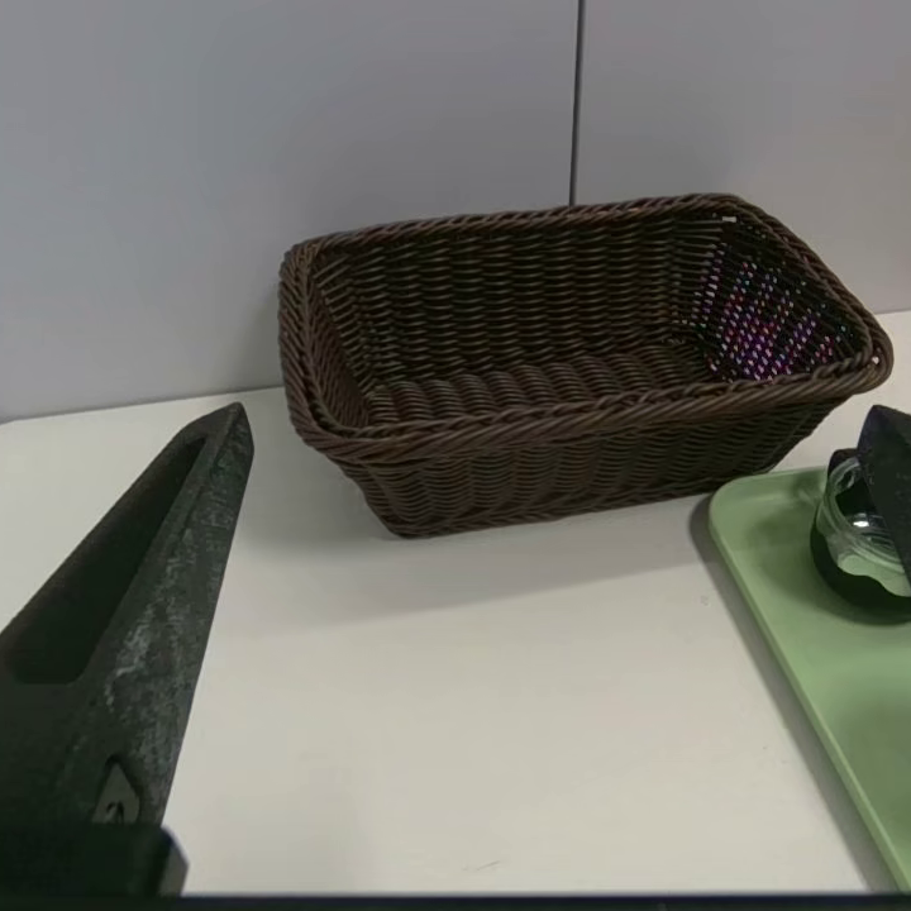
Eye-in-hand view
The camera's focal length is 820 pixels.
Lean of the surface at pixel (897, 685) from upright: 90 deg
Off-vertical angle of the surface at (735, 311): 12 deg
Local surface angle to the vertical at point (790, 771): 90 deg
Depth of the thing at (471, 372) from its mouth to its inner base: 9 cm
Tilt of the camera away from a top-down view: 49 deg
